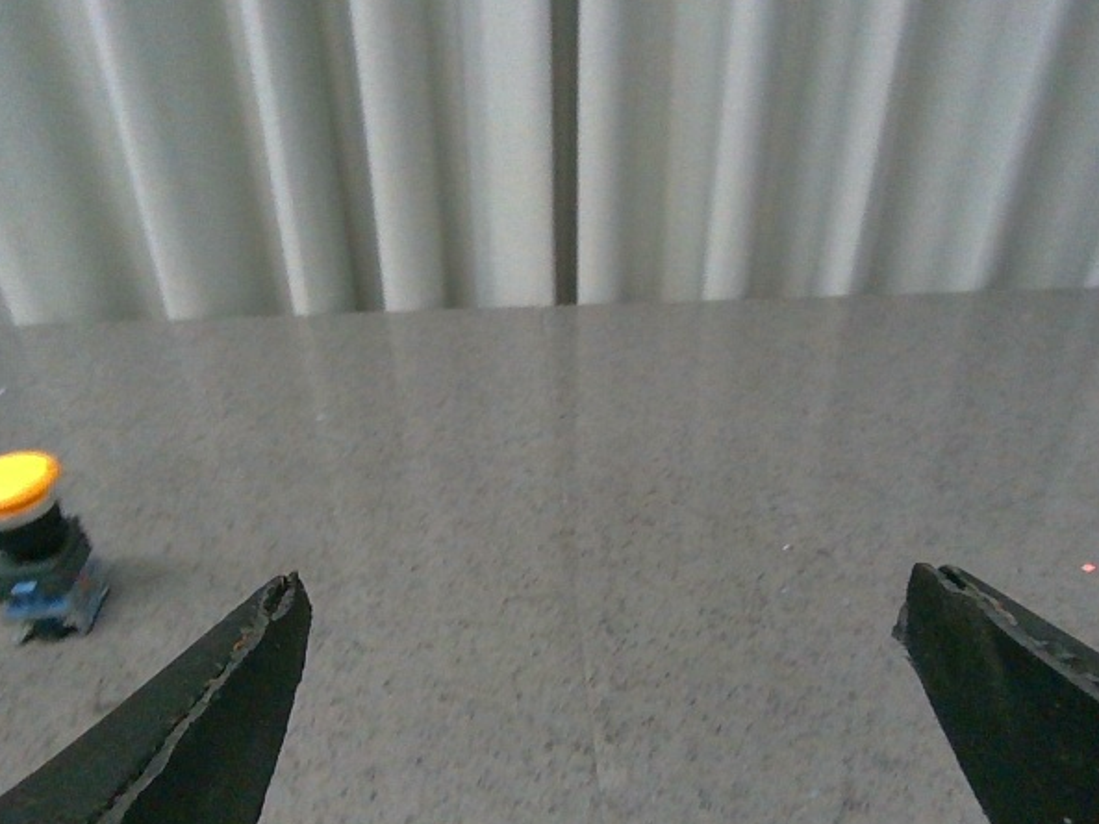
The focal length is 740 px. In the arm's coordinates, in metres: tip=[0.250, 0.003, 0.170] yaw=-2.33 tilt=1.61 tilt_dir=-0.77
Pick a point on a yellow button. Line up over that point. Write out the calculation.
Yellow button: pixel (23, 539)
Going straight down, the gripper lands: below the picture
Offset right in the picture ≈ -0.214 m
Offset up in the picture ≈ 0.162 m
Picture right, in the arm's axes = (cos(yaw), sin(yaw)) = (cos(-2.33), sin(-2.33)) = (-0.688, -0.725)
Picture up, in the arm's axes = (-sin(yaw), cos(yaw)) = (0.725, -0.688)
Move = offset right * picture right + offset up * picture up = -0.214 * (-0.688, -0.725) + 0.162 * (0.725, -0.688) = (0.265, 0.044) m
Goal = tip + move = (0.250, 0.003) + (0.265, 0.044) = (0.515, 0.047) m
Length of the move = sqrt(0.265^2 + 0.044^2) = 0.269 m
Lined up to begin with (within 0.02 m)? 0.269 >= 0.02, so no
